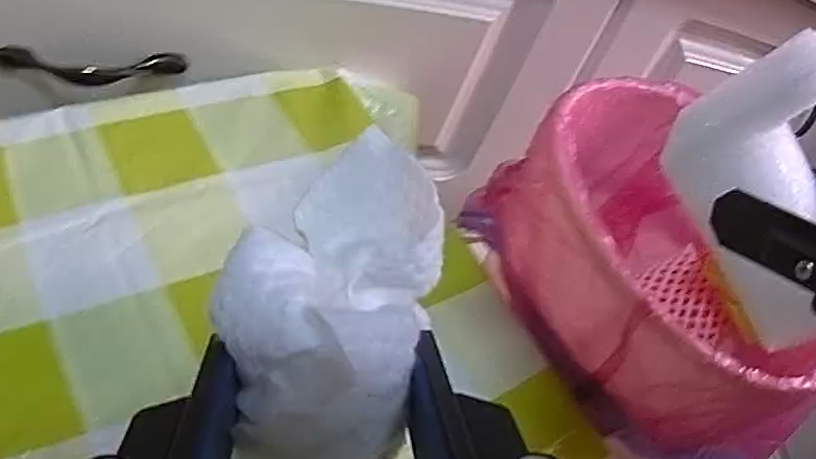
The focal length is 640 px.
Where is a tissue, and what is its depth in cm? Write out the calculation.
Pixel: (316, 321)
Endpoints: (212, 291), (419, 336)
Span in the image = sqrt((419 - 212)**2 + (336 - 291)**2) = 212 px
Actual span ~ 3.8 cm
Distance = focal length * actual span / span in the image = 640 * 3.8 / 212 = 11.5 cm
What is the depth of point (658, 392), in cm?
26.7
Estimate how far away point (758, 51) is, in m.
0.49
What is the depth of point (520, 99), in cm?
49.0
